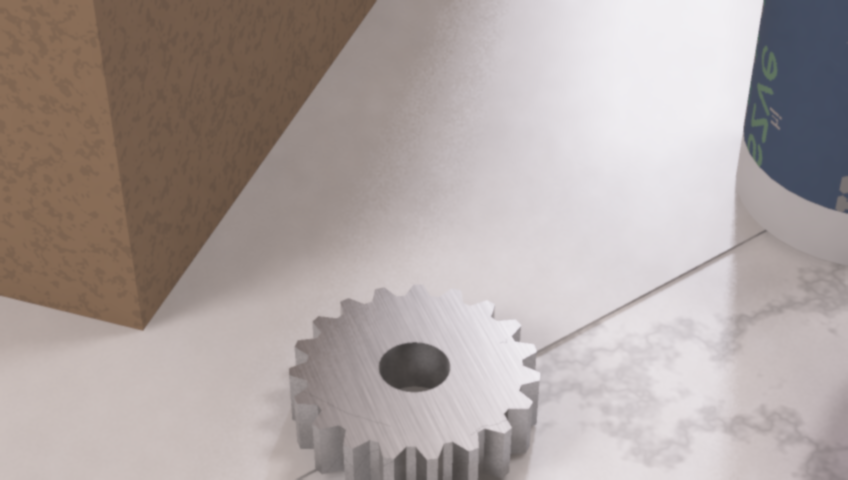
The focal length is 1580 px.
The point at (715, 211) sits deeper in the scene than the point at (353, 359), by 60 mm.
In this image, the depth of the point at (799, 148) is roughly 365 mm.
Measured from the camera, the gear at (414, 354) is 338 mm away.
